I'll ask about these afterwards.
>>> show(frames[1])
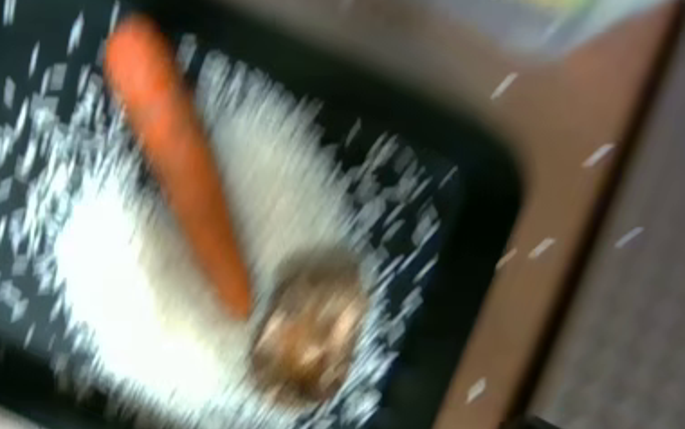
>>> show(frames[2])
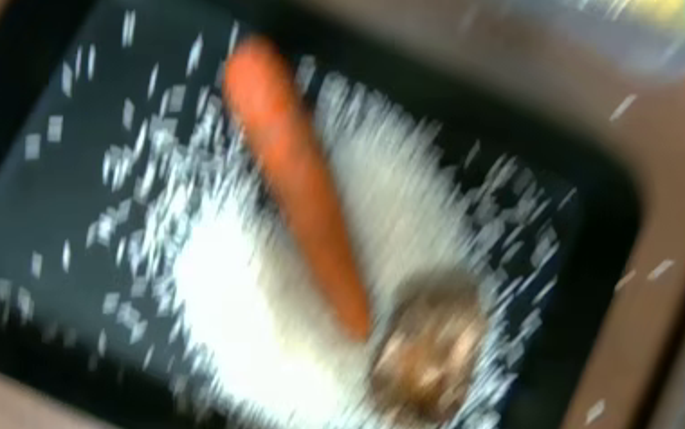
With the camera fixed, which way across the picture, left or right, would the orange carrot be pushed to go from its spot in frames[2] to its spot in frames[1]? Left
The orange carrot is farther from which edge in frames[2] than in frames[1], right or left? Left
